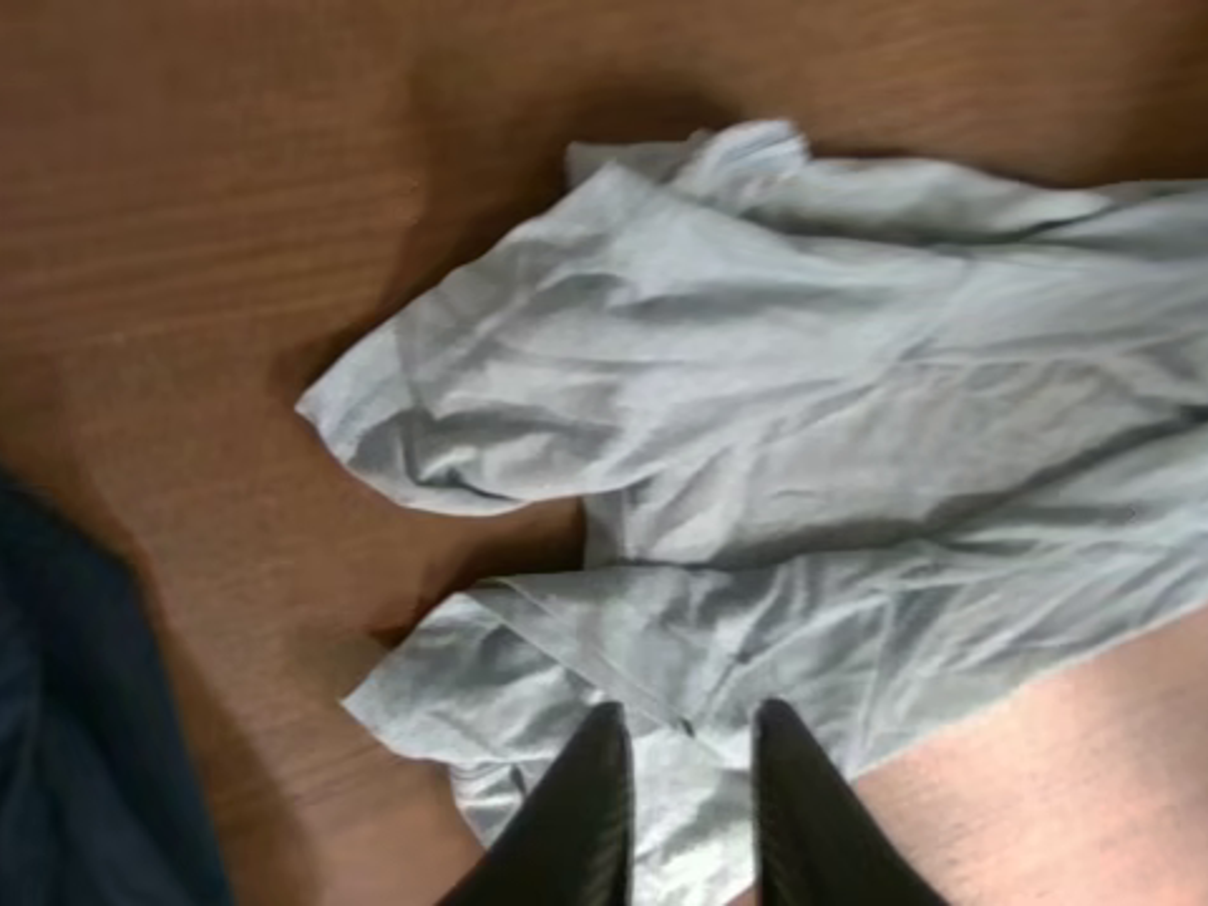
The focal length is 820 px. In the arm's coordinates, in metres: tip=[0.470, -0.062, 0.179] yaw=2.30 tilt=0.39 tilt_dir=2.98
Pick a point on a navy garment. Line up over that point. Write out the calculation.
Navy garment: pixel (51, 816)
Going straight down, the gripper lands at: (532, 448)
Error right in the picture ≈ -0.134 m
Error up in the picture ≈ -0.093 m
Picture right, in the arm's axes = (cos(yaw), sin(yaw)) = (cos(2.30), sin(2.30)) = (-0.666, 0.746)
Picture up, in the arm's axes = (-sin(yaw), cos(yaw)) = (-0.746, -0.666)
Move = error right × picture right + error up × picture up = -0.134 × (-0.666, 0.746) + (-0.093) × (-0.746, -0.666) = (0.159, -0.038) m
New position = tip + move = (0.470, -0.062) + (0.159, -0.038) = (0.629, -0.100) m
Distance to move = √(0.159² + (-0.038)²) = 0.163 m
Lined up before moving (within 0.02 m)? 0.163 ≥ 0.02, so no
